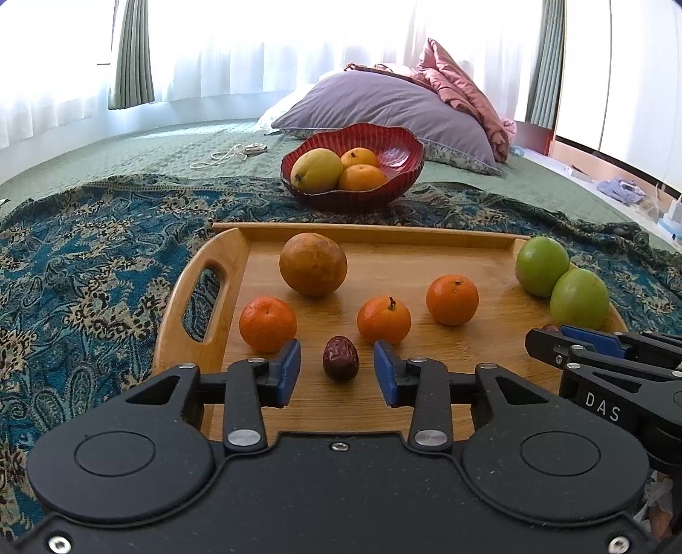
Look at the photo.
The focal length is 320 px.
Q: Hooking the blue patterned cloth at pixel column 93, row 258 and towing it rightward across the picture would take it which way, away from the centre or toward the centre?
A: Toward the centre
Q: Which image direction, right or left, takes a centred tool away from the blue patterned cloth at pixel column 93, row 258?
A: Right
